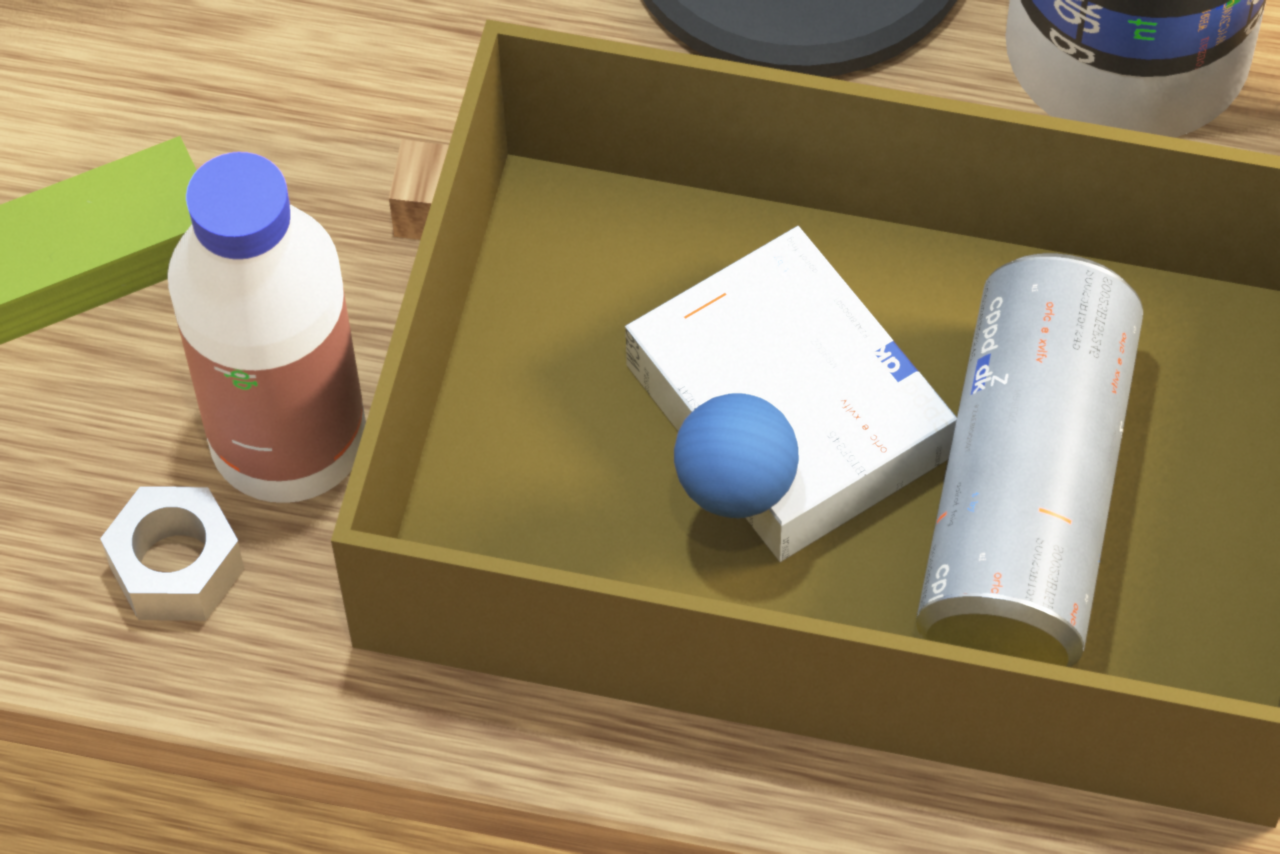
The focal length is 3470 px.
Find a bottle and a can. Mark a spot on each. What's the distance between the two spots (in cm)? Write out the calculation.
Bottle: at (266, 334), depth: about 106.0 cm
Can: at (1033, 461), depth: about 108.9 cm
Offset across the image: about 24.1 cm
Depth offset = 108.9 - 106.0 = 2.9 cm
Total distance = sqrt(offset across the image^2 + depth offset^2) = sqrt(24.1^2 + 2.9^2) = 24.3 cm
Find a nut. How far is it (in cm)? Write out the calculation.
Position in the image: (157, 524)
Edges: (139, 489), (207, 618)
Apparent size = sqrt((207 - 139)^2 + (618 - 489)^2) = 146 px
Actual size: about 4.8 cm
Distance = focal length * actual size / apparent size = 3470 * 4.8 / 146 = 114.1 cm
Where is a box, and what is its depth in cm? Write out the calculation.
Position in the image: (806, 371)
Edges: (704, 280), (877, 501)
Apparent size = sqrt((877 - 704)^2 + (501 - 280)^2) = 281 px
Actual size: about 9.4 cm
Distance = focal length * actual size / apparent size = 3470 * 9.4 / 281 = 116.1 cm
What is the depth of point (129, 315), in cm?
118.7
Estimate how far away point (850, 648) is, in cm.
104.4
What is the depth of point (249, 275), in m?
1.047
